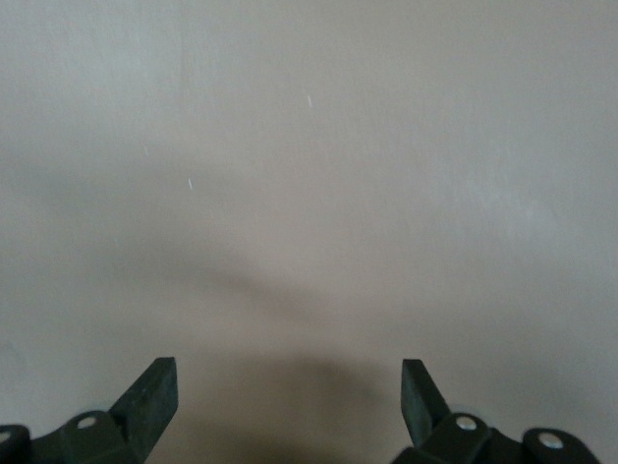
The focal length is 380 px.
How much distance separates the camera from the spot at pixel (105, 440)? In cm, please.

9.5 centimetres

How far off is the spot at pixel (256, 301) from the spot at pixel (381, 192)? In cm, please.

11.3 centimetres

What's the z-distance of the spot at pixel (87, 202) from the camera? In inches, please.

10.0 inches

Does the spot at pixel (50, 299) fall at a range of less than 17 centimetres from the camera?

no

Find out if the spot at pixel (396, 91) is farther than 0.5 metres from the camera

no

